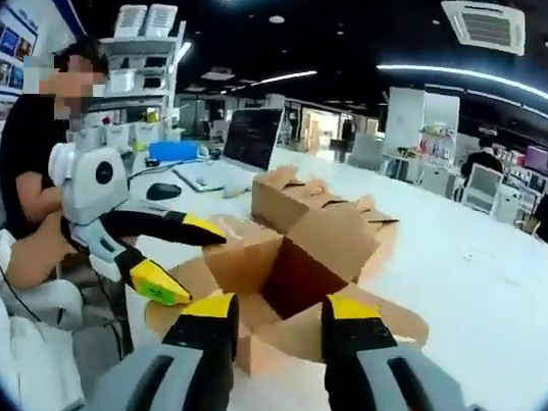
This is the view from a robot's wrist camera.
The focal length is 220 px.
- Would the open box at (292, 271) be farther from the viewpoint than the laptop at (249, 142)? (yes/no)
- No.
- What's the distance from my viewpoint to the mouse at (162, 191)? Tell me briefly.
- The depth of the mouse at (162, 191) is 51.2 centimetres.
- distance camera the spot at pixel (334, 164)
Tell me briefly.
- In this image, the depth of the spot at pixel (334, 164) is roughly 122.6 centimetres.
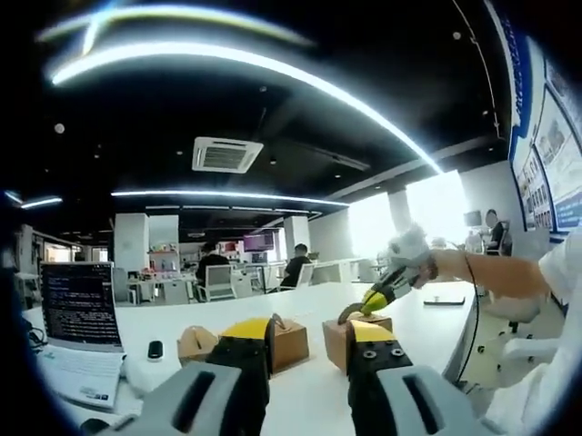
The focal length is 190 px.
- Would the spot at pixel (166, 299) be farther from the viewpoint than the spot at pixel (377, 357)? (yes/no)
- Yes.
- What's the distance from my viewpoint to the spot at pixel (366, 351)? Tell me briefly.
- The depth of the spot at pixel (366, 351) is 6.7 centimetres.
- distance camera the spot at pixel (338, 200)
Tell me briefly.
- In this image, the depth of the spot at pixel (338, 200) is roughly 530.2 centimetres.
